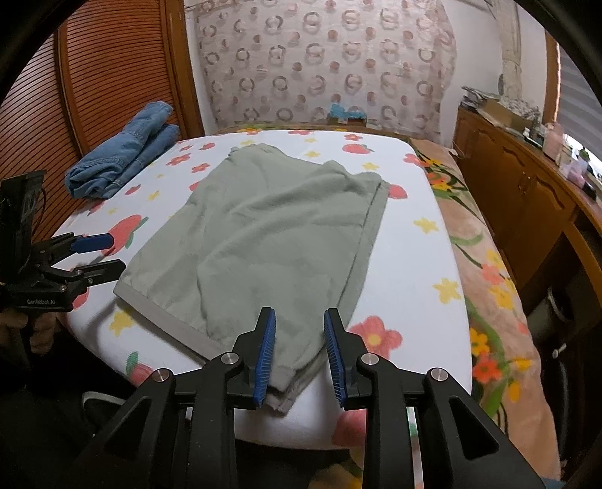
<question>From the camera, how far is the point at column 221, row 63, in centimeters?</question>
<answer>150.9</answer>
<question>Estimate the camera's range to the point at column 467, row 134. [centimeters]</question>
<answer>133.2</answer>
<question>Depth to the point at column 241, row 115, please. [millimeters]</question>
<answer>1904</answer>
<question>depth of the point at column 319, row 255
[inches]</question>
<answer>8.1</answer>
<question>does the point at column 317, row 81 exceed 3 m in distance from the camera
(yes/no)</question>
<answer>No</answer>
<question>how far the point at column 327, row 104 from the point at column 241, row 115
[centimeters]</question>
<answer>80.4</answer>
